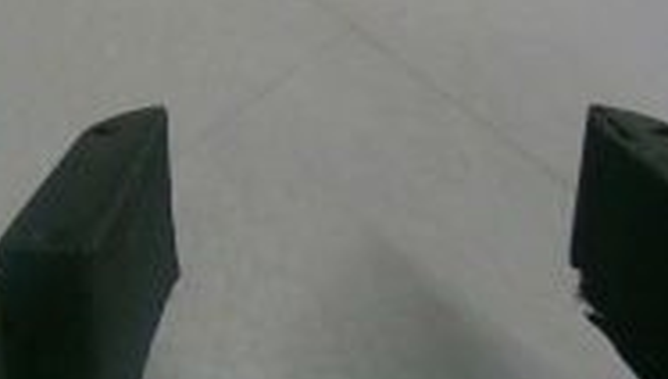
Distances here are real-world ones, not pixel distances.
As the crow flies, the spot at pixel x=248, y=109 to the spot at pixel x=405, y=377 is 61 mm.
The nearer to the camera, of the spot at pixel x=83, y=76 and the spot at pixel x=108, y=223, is the spot at pixel x=108, y=223.
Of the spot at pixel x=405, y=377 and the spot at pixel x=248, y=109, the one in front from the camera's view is the spot at pixel x=405, y=377.
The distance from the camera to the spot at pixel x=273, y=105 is 157 mm.
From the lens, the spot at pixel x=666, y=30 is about 173 mm away.
